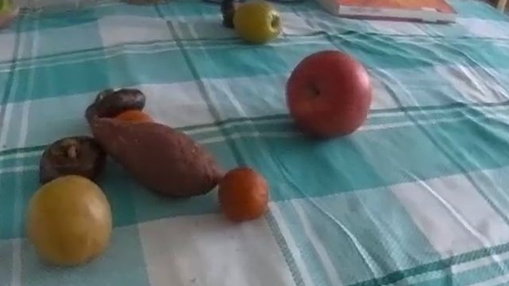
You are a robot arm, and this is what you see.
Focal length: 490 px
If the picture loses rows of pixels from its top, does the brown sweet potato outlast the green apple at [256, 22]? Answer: Yes.
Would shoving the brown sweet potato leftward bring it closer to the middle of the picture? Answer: No.
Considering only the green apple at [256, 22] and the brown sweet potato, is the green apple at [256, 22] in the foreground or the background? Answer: The background.
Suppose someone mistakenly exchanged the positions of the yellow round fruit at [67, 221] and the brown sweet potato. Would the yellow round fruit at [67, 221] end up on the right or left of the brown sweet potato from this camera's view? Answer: Right.
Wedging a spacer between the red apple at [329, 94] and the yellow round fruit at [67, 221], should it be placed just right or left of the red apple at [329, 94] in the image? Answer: Left.
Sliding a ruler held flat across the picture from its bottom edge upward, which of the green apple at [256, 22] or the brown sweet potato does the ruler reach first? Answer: The brown sweet potato.
